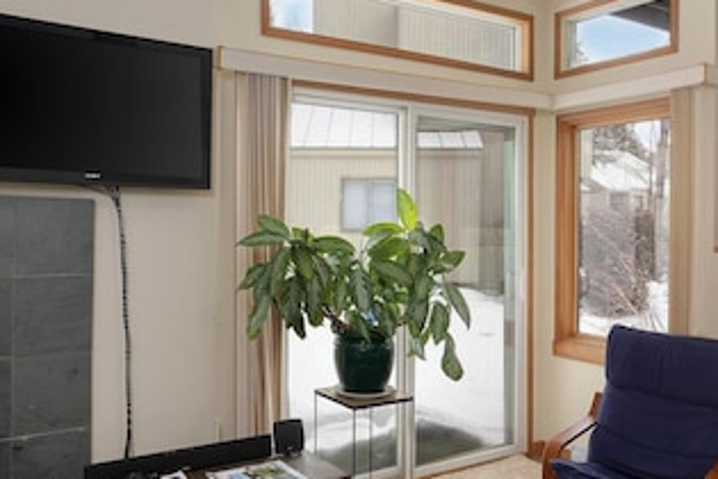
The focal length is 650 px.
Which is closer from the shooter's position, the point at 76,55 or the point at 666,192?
the point at 76,55

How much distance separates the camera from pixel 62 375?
2624 mm

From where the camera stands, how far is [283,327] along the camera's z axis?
3.12 meters

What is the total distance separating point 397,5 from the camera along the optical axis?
376 centimetres

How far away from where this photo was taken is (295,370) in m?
3.43

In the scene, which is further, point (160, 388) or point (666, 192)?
point (666, 192)

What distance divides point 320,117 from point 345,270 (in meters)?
0.98

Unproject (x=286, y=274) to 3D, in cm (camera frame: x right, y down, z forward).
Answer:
(-32, 16, 282)

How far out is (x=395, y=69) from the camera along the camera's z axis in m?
3.65

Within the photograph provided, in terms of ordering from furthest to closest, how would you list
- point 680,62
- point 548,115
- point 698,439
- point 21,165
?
point 548,115, point 680,62, point 698,439, point 21,165

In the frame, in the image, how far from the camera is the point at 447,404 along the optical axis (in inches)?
159

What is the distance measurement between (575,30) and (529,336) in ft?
6.40

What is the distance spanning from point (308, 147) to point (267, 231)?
737mm

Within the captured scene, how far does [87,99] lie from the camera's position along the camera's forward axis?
2638 millimetres

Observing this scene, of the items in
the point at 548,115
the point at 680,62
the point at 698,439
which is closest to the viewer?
the point at 698,439

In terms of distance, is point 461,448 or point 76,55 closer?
point 76,55

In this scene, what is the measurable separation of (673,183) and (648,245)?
51 cm

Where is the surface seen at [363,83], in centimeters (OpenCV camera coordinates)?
(1, -81, 348)

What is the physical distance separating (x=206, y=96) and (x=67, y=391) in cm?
141

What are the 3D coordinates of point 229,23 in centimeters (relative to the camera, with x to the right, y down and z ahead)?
(-62, -101, 311)

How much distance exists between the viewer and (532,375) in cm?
429

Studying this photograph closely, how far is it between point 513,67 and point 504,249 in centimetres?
116

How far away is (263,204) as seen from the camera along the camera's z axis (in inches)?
123
